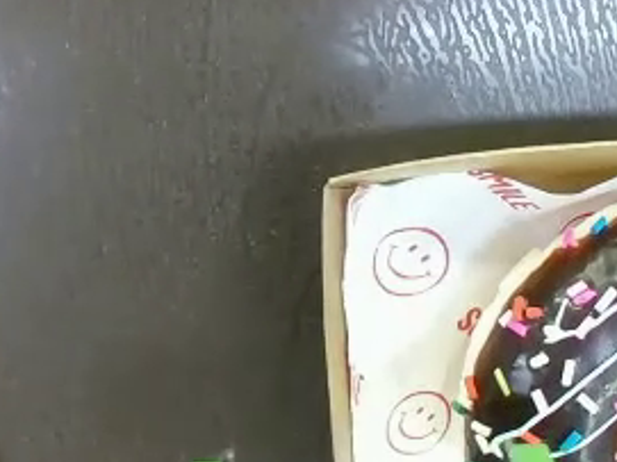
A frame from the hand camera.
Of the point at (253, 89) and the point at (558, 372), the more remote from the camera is the point at (253, 89).
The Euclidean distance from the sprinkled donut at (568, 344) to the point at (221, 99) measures 96 mm.
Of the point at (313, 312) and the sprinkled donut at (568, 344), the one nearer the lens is the sprinkled donut at (568, 344).
